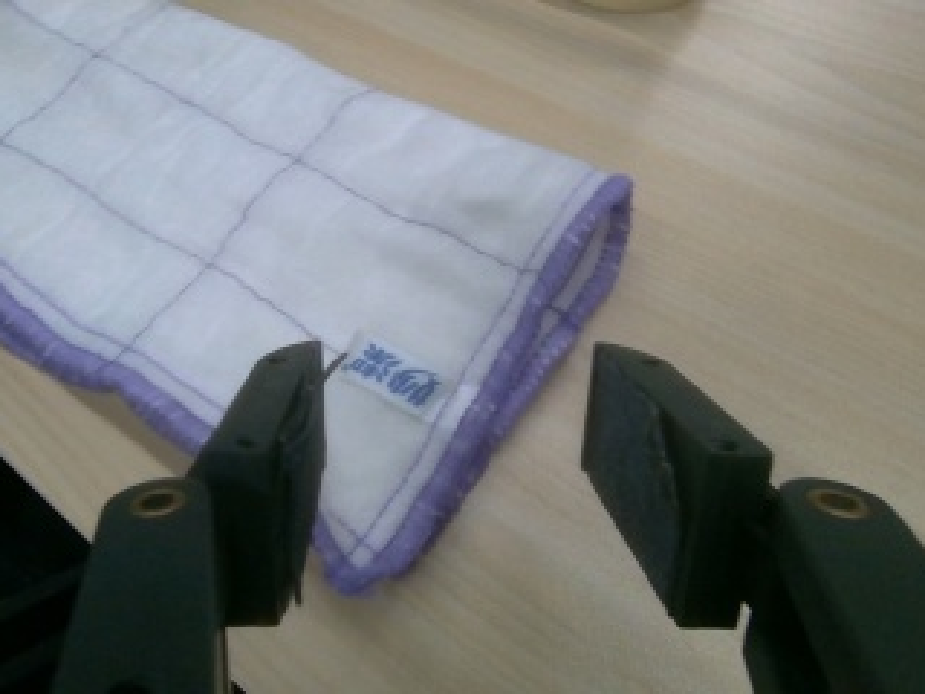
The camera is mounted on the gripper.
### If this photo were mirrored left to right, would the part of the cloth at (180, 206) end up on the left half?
No.

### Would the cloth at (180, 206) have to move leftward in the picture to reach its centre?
No.

